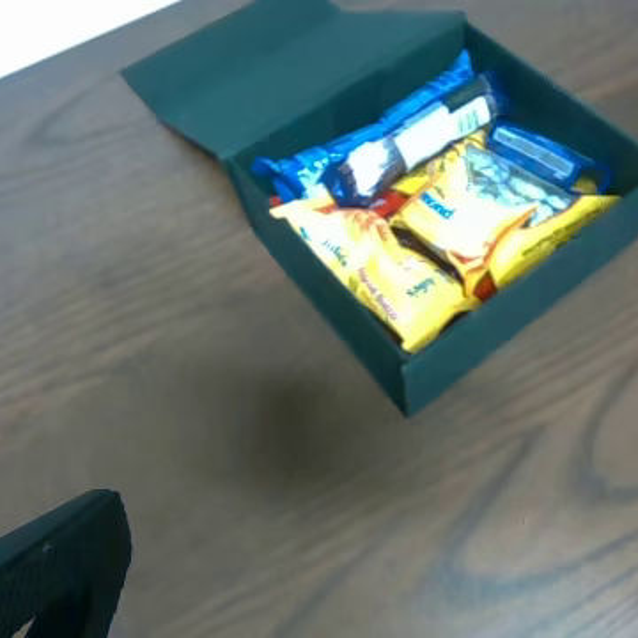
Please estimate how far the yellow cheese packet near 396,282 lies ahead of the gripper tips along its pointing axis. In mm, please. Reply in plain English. Around 214 millimeters forward.
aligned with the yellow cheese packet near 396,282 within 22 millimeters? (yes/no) No.
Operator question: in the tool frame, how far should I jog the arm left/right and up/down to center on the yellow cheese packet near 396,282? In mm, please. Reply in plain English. Move 5 millimeters right and 45 millimeters down.
